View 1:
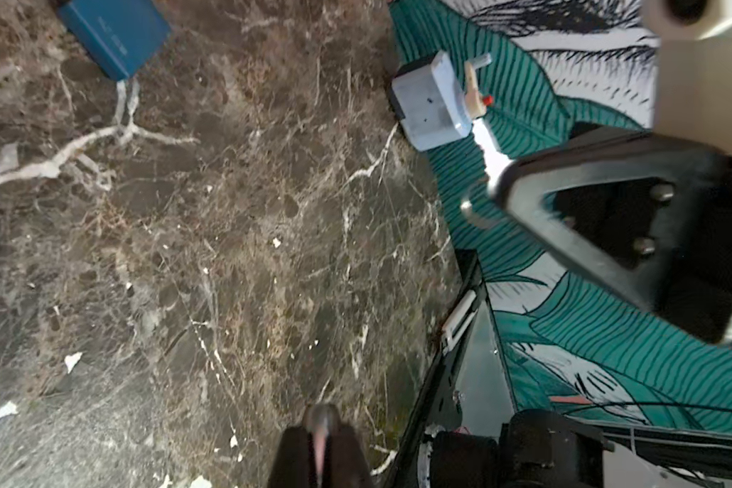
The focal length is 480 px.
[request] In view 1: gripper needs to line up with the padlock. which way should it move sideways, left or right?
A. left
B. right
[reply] A
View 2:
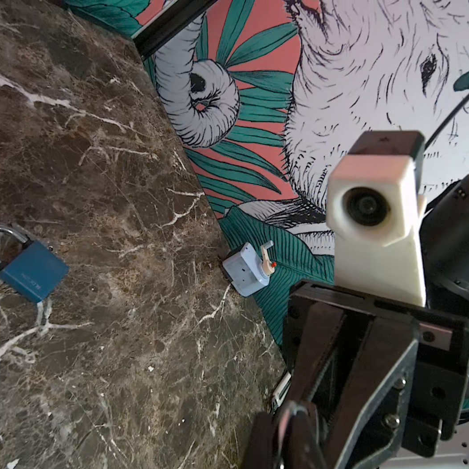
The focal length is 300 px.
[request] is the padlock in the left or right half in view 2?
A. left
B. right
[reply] A
